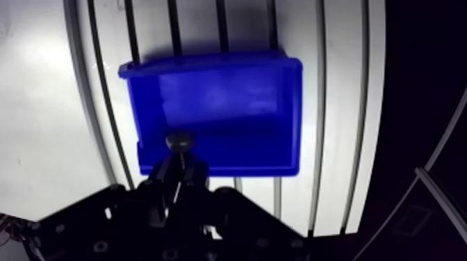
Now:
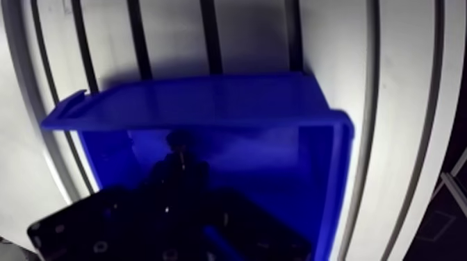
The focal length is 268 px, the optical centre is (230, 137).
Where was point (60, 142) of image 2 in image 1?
[99, 107]
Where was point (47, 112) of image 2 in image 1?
[90, 83]
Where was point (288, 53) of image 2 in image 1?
[269, 40]
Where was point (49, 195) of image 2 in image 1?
[80, 155]
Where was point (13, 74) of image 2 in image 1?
[66, 51]
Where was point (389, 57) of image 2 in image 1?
[332, 40]
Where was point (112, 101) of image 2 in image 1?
[163, 63]
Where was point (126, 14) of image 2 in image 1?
[166, 13]
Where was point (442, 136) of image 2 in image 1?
[377, 93]
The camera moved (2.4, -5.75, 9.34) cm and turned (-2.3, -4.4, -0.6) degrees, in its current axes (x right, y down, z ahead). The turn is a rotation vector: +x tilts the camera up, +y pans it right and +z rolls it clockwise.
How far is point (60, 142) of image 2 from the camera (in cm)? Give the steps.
Same point in image 1: (99, 107)
Lens distortion: too large to triangulate
Estimated depth: about 22.1 cm
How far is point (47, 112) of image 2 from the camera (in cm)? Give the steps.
Same point in image 1: (90, 83)
Lens distortion: too large to triangulate
Estimated depth: about 20.8 cm
